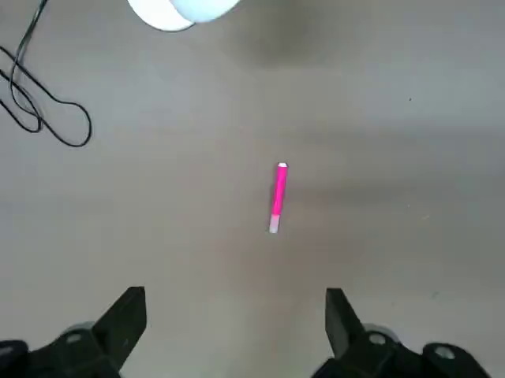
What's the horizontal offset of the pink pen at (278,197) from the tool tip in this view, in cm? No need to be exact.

right by 5

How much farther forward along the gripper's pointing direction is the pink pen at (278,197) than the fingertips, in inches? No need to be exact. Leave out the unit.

16

